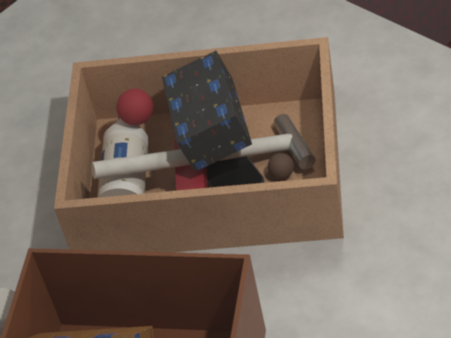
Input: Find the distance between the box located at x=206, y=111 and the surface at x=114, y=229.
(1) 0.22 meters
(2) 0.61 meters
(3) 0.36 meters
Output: 1
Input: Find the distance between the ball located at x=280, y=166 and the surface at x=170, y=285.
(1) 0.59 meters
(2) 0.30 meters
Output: 2
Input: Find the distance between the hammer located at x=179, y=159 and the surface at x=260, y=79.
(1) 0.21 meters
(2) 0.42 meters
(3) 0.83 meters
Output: 1
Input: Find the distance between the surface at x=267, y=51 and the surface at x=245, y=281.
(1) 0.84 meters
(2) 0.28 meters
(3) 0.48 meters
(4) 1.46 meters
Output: 3
